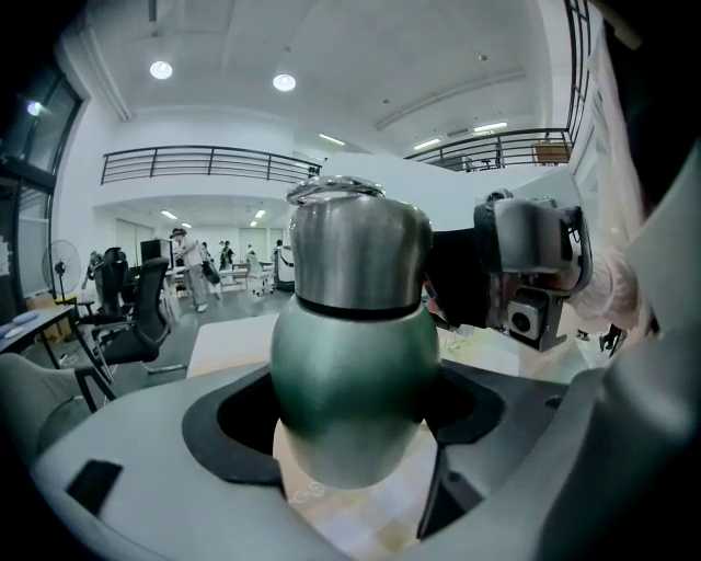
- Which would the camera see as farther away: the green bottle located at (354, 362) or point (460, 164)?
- point (460, 164)
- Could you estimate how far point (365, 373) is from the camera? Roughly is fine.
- around 10 centimetres
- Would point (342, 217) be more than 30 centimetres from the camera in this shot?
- no
